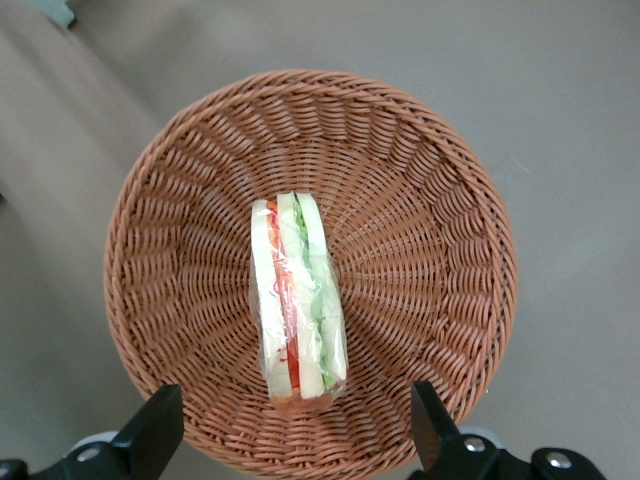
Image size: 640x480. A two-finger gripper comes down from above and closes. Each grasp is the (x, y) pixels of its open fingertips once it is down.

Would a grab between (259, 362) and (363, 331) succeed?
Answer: Yes

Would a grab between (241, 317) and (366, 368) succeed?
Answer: Yes

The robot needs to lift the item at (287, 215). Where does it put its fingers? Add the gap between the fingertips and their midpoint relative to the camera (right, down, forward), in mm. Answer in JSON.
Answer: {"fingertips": [[257, 325], [350, 302]], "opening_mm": 59, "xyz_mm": [-12, 42, 238]}

